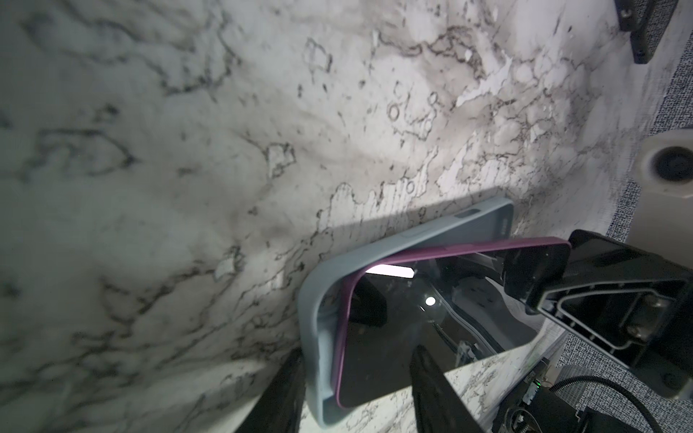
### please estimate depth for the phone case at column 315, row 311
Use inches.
About 3.3 inches.

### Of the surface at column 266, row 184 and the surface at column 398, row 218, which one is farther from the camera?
The surface at column 398, row 218.

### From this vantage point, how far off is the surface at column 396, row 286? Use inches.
About 4.6 inches.

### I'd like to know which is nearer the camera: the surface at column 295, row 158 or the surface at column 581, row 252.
The surface at column 295, row 158.

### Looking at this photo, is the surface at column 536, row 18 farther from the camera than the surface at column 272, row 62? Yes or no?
Yes.

